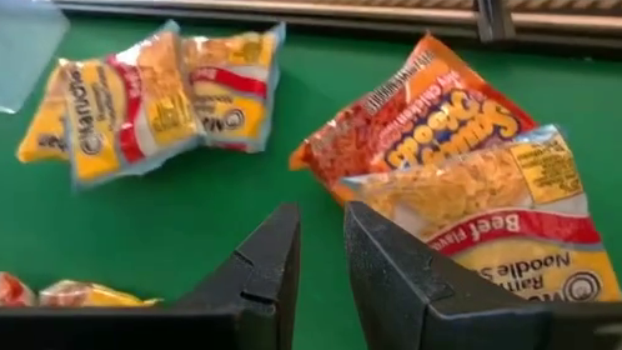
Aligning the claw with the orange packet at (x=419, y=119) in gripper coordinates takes 79 mm to the right and 22 mm down.
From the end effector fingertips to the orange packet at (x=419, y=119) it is 198 mm.
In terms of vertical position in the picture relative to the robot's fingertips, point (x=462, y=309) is further down.
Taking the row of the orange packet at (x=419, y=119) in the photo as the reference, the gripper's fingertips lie below it.
